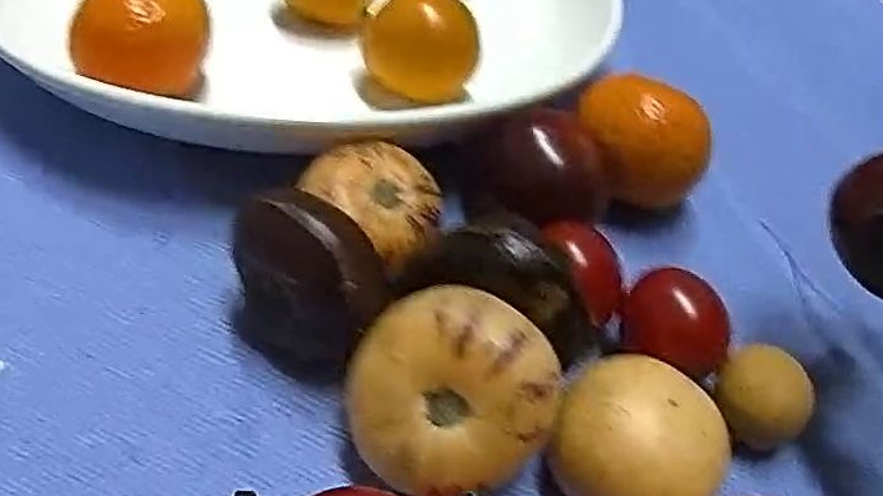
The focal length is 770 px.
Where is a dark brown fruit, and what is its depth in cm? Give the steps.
Location: (315, 279)
Edge pixels: (233, 225), (365, 328)
Apparent span = sqrt((365 - 233)**2 + (328 - 225)**2) = 167 px
Actual span ~ 3.9 cm
Distance from the camera = focal length * actual span / apparent span = 770 * 3.9 / 167 = 18.0 cm
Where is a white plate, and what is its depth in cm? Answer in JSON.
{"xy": [280, 89], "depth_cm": 24.8}
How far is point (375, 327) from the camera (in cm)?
16.7
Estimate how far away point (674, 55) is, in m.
0.312
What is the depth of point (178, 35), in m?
0.214
